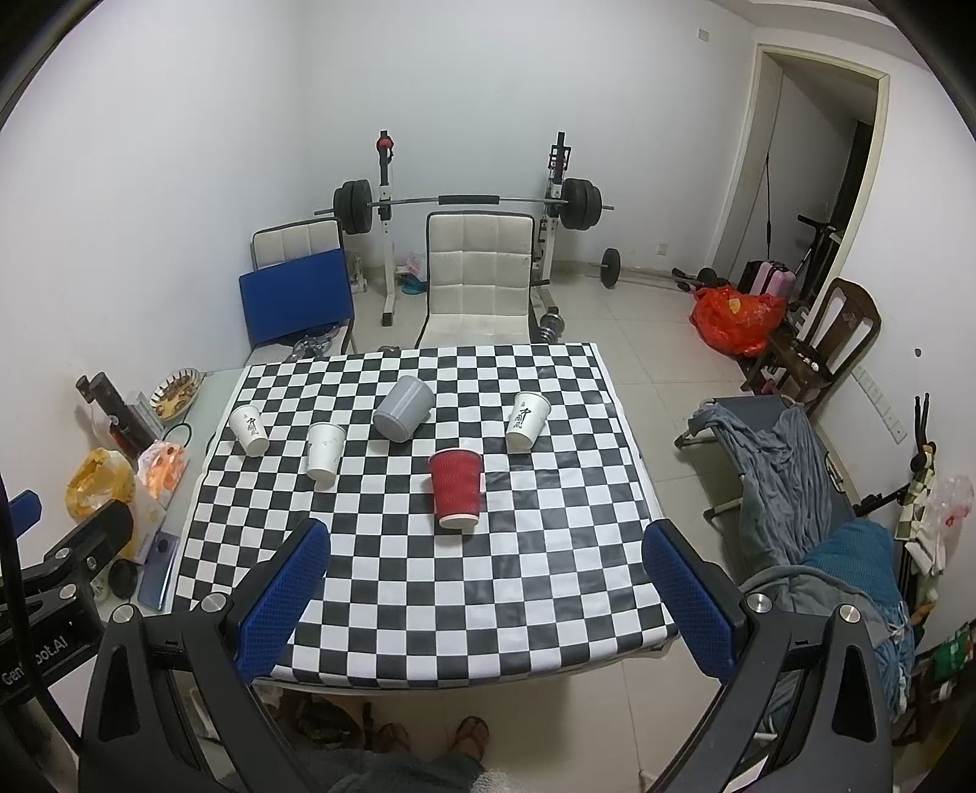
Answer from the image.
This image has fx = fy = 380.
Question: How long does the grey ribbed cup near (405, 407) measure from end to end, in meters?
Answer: Somewhere around 0.122 m.

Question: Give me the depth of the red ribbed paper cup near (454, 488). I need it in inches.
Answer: Depth: 21.6 in.

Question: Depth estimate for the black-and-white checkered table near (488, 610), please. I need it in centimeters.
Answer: Depth: 48.3 cm.

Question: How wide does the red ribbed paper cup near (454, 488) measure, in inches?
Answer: I'd say 2.8 in.

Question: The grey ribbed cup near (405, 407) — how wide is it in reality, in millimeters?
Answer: That'd be about 82 mm.

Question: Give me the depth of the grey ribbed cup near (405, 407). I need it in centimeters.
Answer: It's 63.7 cm away.

